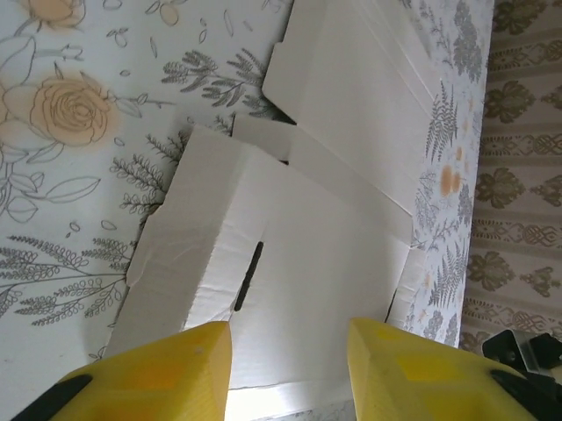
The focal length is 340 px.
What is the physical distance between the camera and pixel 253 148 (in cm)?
17.1

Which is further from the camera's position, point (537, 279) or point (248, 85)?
point (537, 279)

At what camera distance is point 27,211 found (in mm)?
128

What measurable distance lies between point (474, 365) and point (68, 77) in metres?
0.162

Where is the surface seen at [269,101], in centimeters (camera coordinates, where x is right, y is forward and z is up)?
(-0.9, 21.1, 6.8)

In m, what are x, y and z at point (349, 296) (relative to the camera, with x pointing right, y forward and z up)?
(0.052, 0.268, -0.067)

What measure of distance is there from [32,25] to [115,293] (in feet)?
0.363

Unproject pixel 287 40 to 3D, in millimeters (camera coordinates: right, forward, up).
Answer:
(2, 211, 106)

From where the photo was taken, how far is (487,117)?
0.578 m

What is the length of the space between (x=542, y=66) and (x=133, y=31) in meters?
0.618

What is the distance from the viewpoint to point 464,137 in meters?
0.478

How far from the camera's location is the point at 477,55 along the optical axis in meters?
0.484

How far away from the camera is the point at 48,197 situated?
13.2 centimetres

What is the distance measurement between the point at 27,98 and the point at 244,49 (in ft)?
0.365

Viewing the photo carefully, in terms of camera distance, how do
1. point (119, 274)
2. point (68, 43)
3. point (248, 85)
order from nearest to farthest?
1. point (68, 43)
2. point (119, 274)
3. point (248, 85)

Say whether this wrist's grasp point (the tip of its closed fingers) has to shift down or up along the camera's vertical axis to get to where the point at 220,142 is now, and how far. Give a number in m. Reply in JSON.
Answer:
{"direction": "up", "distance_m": 0.068}

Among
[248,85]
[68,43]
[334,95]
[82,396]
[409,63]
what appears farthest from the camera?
[409,63]

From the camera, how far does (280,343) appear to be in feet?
0.711

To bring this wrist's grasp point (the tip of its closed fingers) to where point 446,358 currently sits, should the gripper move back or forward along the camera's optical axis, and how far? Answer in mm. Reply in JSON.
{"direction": "back", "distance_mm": 25}

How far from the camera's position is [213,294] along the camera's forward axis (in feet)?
0.569

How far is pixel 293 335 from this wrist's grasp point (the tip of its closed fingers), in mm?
140

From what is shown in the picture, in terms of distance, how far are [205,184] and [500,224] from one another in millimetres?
566

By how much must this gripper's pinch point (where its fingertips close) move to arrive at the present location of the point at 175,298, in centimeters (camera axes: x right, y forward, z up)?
(-5.5, 7.2, -0.8)

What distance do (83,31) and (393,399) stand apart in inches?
6.42

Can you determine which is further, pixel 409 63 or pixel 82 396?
pixel 409 63

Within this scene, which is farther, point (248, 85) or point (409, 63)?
point (409, 63)

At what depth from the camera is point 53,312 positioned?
138 millimetres
